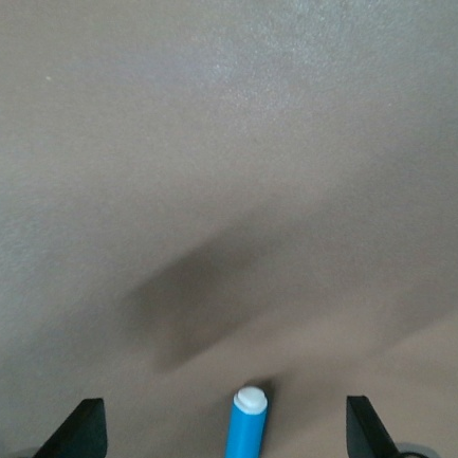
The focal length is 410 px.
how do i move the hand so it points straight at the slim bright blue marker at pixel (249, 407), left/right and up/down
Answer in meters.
right 0.009; down 0.008
